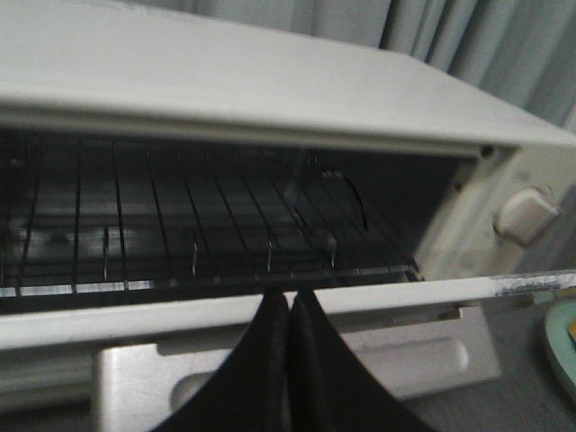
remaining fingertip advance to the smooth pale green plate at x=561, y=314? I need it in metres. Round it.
around 0.25 m
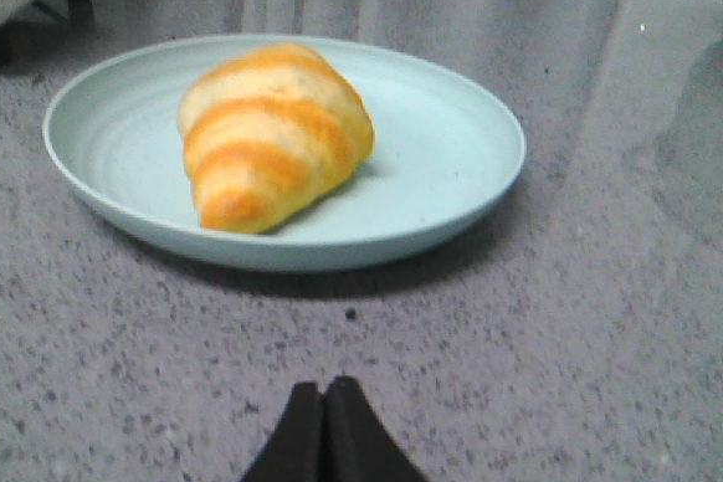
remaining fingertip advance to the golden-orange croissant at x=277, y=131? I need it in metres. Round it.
around 0.14 m
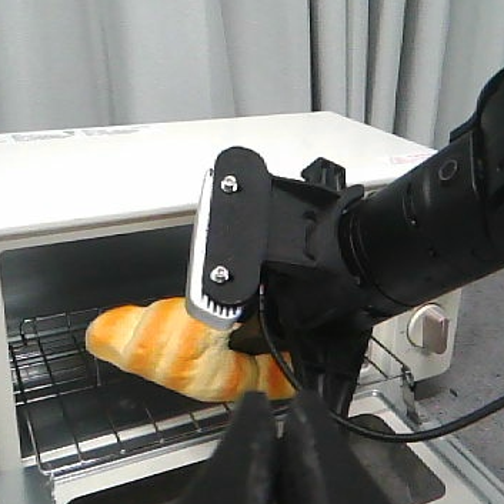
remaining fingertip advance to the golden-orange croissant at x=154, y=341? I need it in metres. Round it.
around 0.27 m
